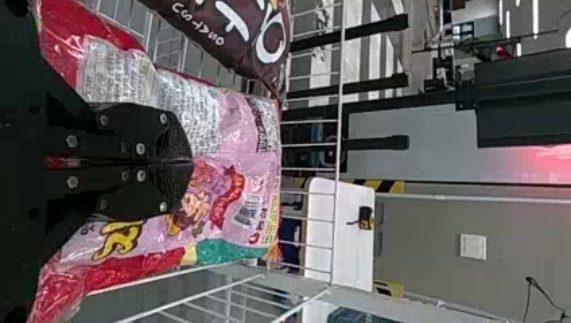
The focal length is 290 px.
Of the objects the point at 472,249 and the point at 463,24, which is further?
the point at 463,24

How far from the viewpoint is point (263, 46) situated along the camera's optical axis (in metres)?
0.262

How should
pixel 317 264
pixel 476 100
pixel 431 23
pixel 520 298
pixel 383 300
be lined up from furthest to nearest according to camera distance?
pixel 431 23 > pixel 520 298 > pixel 476 100 > pixel 317 264 > pixel 383 300

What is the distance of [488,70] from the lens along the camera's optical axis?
1.064 metres

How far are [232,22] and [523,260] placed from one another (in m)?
1.844

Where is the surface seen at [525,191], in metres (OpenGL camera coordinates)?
(1.240, -0.166, -1.522)

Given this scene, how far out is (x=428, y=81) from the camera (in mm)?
7454

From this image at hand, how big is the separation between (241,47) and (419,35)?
296.70 inches

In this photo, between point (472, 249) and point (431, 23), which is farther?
point (431, 23)

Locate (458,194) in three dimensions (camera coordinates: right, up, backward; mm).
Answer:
(966, -196, -1665)

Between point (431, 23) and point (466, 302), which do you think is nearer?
point (466, 302)

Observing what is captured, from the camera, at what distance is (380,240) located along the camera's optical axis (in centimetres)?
162.8

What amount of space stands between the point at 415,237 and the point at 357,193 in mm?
947

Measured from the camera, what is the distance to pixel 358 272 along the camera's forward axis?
101.2 centimetres

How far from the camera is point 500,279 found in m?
1.497

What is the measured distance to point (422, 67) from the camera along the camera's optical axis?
6.884 metres

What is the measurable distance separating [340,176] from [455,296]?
3.100 ft

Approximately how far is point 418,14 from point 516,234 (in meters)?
6.419

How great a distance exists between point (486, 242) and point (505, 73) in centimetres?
96.3

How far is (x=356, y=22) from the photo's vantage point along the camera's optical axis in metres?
3.416

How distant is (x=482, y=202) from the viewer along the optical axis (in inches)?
62.48

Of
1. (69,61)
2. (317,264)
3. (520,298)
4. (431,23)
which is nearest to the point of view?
(69,61)

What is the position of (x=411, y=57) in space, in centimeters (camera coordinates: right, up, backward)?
(258.9, 219.9, -620.0)
